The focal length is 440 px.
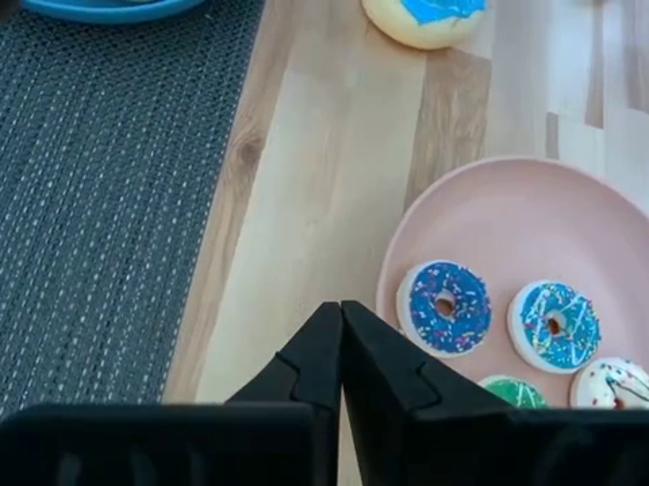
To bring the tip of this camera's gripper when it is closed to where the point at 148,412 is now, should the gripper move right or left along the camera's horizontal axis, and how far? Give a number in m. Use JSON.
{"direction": "left", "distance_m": 0.019}

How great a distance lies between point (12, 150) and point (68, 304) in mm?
86

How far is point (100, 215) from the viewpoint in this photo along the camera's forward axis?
0.216 m

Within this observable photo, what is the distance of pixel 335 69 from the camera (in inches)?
10.78

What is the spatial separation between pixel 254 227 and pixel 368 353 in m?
0.165

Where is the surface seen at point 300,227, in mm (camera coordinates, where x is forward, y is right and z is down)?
(239, -13, -8)

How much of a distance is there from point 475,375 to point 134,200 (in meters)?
0.199

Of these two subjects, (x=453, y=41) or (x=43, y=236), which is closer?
(x=43, y=236)

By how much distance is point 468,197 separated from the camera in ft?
0.833

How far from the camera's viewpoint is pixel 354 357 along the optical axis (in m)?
0.085

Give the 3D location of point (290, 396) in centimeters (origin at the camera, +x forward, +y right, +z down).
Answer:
(6.1, -0.5, 2.2)

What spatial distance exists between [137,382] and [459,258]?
0.590ft

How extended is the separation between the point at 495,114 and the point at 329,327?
25.4cm

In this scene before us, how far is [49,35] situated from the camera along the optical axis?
23.6 cm

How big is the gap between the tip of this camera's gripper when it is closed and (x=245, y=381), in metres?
0.120

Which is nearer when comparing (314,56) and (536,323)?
(536,323)

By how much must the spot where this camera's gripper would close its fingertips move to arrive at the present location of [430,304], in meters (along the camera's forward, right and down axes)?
(0.112, 0.048, 0.011)

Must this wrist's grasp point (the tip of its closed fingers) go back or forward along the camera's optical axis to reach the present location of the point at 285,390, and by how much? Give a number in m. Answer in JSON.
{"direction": "back", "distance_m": 0.047}

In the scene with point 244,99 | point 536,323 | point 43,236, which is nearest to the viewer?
point 43,236

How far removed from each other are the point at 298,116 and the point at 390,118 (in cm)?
5.8

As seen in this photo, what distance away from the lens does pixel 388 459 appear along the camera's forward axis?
6.7 cm

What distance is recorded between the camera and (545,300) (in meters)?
0.235

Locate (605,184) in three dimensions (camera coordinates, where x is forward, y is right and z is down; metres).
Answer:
(0.263, 0.164, -0.034)

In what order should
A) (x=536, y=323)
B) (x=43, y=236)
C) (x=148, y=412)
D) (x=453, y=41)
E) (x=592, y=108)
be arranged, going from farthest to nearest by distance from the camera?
(x=592, y=108), (x=453, y=41), (x=536, y=323), (x=43, y=236), (x=148, y=412)

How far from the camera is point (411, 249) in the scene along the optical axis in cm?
23.9

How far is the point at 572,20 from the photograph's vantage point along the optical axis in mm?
336

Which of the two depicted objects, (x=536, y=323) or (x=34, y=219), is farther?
(x=536, y=323)
